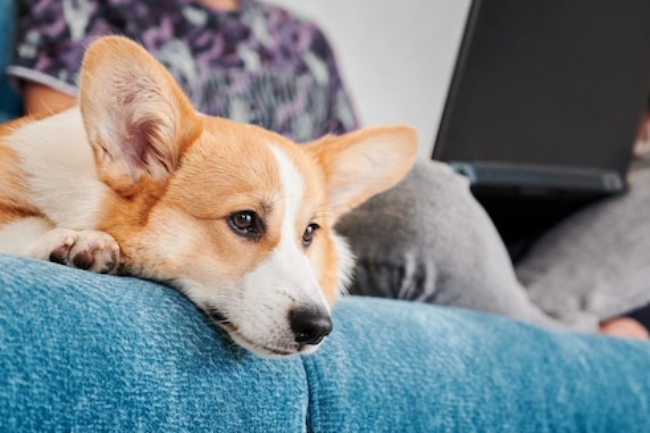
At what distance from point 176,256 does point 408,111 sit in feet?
6.44

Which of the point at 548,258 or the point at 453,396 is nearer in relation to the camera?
the point at 453,396

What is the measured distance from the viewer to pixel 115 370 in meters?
0.54

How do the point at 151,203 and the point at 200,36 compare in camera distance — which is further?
the point at 200,36

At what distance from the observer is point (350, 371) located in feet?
2.33

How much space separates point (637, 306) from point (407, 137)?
637mm

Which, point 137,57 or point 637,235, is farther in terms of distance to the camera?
point 637,235

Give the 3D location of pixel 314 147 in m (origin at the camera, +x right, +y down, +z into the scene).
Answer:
(-0.01, -0.08, 0.97)

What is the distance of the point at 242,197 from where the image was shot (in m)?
0.79

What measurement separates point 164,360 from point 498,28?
731 mm

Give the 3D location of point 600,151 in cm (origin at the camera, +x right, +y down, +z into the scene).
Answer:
(44, -10, 128)

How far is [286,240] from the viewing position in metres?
0.81

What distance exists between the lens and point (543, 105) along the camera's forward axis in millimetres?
1183

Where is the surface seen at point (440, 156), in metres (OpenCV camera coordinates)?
(0.16, -0.08, 1.12)

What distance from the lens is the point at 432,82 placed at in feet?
8.88

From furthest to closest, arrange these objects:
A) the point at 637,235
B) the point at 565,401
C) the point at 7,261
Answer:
the point at 637,235 > the point at 565,401 > the point at 7,261

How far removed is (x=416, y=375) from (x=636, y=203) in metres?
0.71

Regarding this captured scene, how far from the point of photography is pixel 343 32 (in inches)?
96.1

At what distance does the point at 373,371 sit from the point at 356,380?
0.03m

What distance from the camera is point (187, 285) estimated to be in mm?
733

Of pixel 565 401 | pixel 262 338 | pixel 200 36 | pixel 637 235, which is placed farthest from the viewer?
pixel 200 36

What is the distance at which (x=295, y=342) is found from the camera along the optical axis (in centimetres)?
67

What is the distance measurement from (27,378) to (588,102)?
98cm
